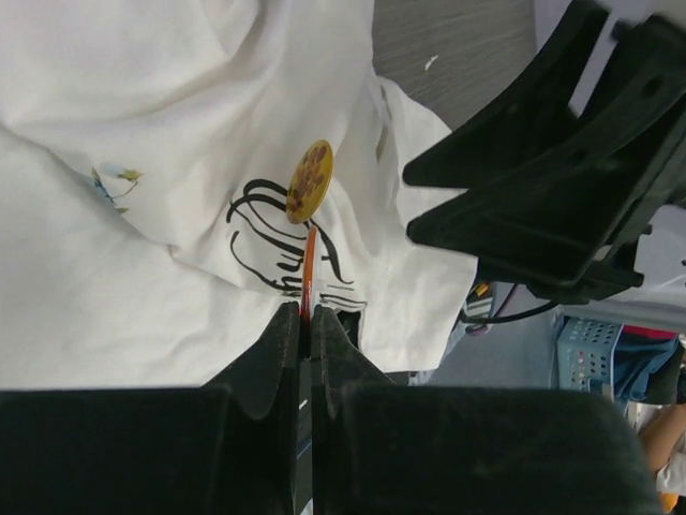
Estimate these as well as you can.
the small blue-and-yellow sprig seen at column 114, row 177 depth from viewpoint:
19.6 cm
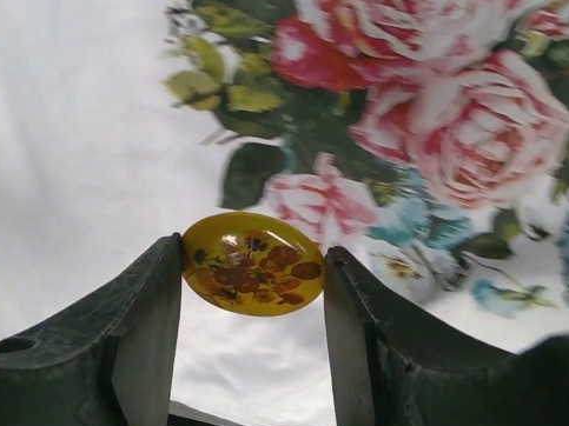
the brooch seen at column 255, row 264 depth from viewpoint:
14.6 cm
